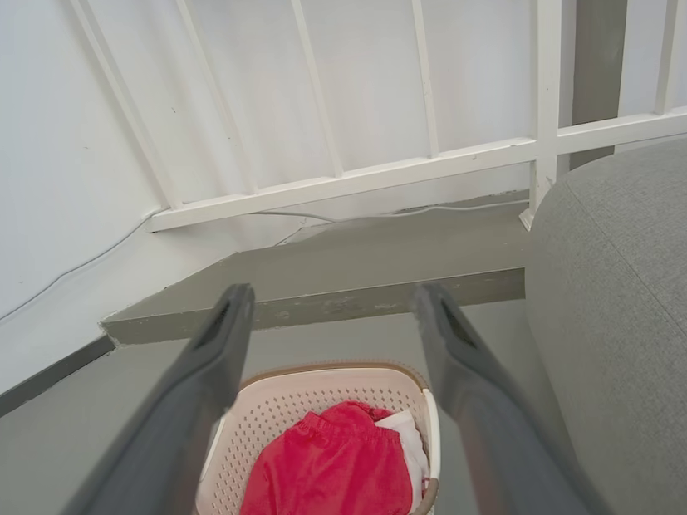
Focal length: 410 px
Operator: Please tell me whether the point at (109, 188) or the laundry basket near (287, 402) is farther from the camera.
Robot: The point at (109, 188).
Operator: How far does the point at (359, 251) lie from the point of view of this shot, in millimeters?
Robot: Approx. 939 millimeters.
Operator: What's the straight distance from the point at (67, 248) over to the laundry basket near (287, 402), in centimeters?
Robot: Approx. 61.7 centimeters.
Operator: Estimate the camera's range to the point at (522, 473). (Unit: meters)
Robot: Approx. 0.066 meters.
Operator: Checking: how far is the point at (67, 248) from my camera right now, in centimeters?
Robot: Approx. 84.0 centimeters.
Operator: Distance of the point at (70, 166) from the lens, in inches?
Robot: Approx. 31.5 inches.
